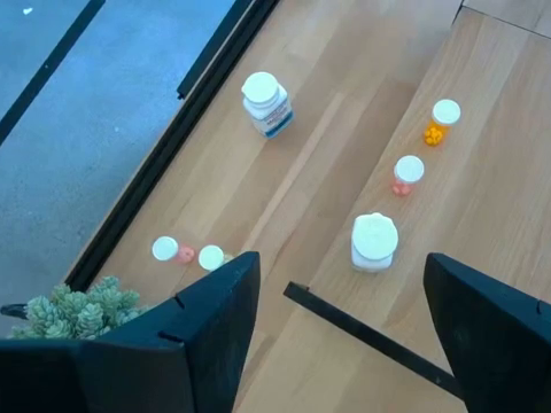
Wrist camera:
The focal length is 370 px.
- Hey, is the green plant within 16 cm of your fingertips right now?
= No
